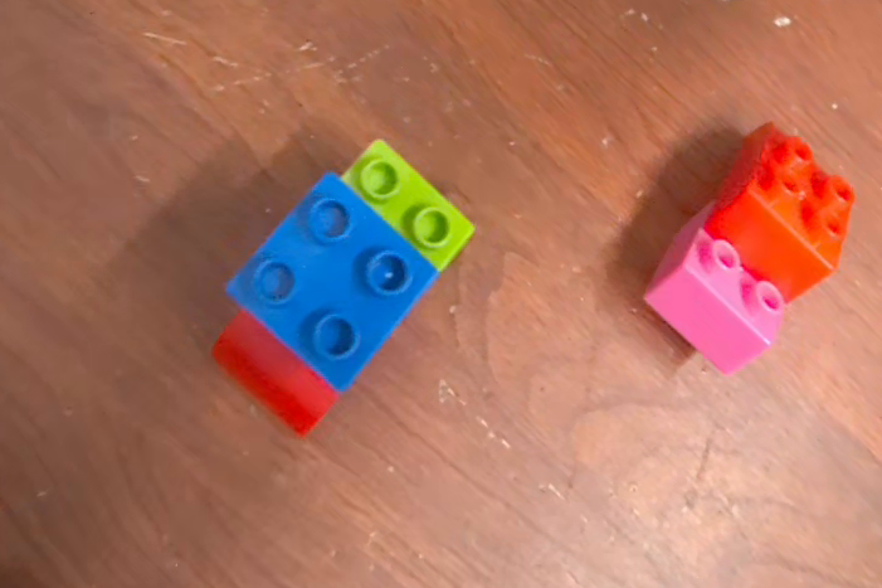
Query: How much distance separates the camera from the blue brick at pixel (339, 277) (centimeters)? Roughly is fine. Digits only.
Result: 18
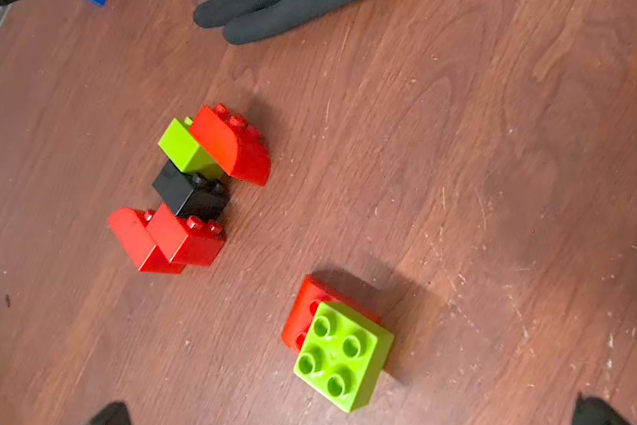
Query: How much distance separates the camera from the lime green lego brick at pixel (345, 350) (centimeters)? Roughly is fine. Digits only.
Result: 20
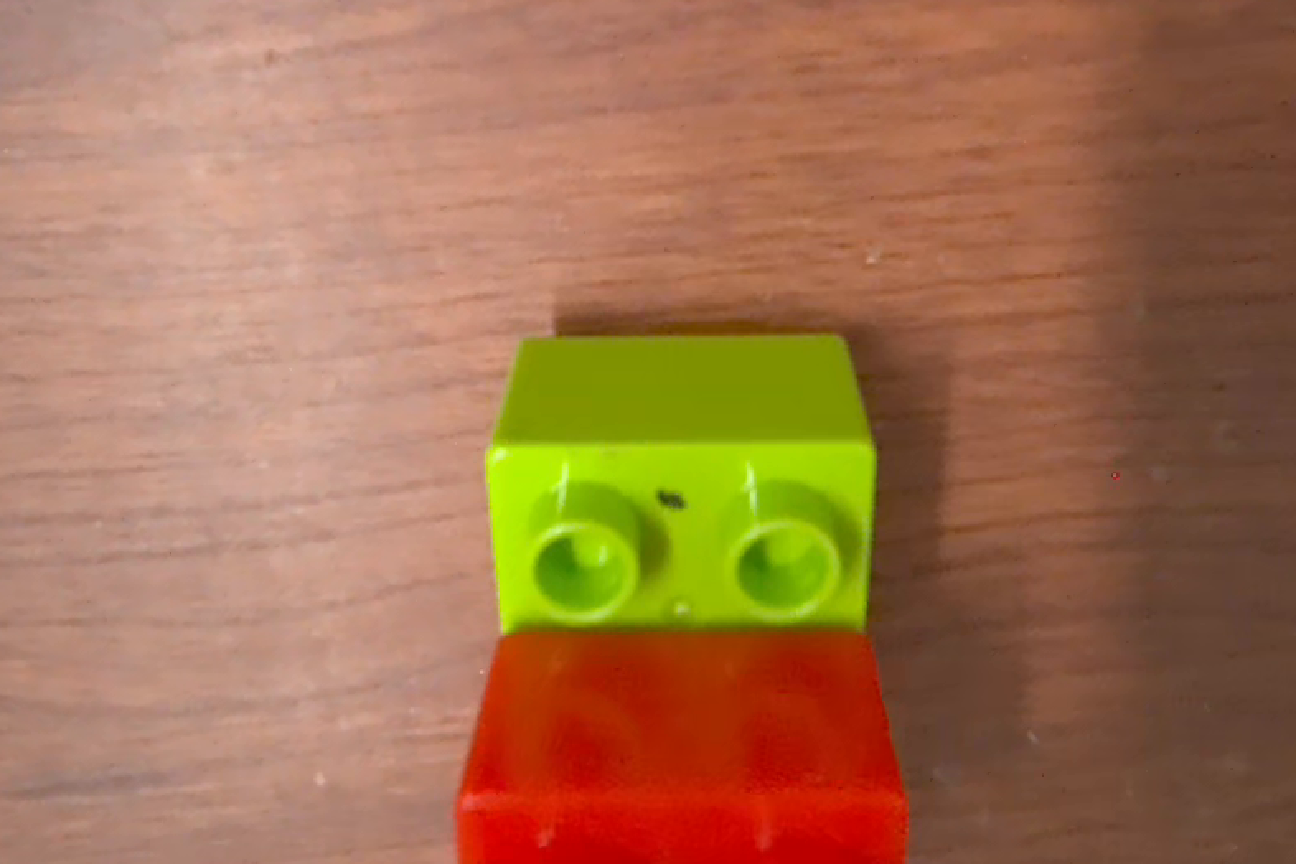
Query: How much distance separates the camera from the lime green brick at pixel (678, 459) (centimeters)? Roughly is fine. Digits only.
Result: 9
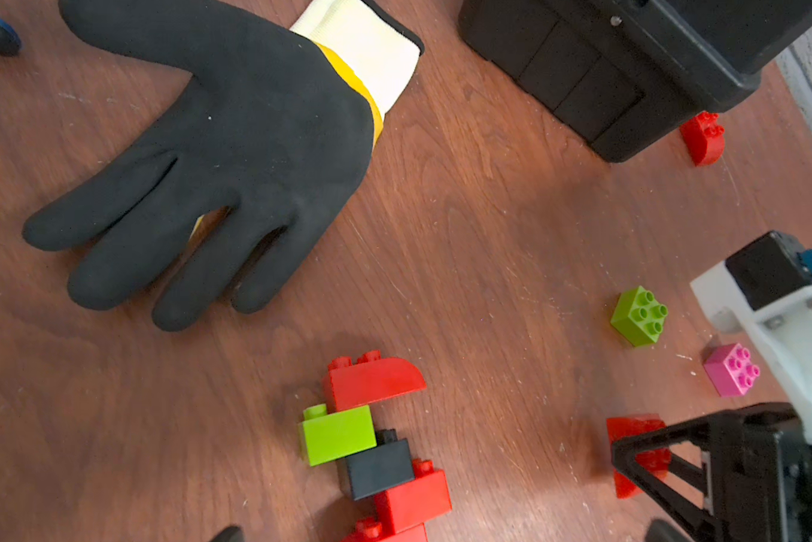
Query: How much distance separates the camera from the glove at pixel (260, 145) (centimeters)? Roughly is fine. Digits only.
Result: 23
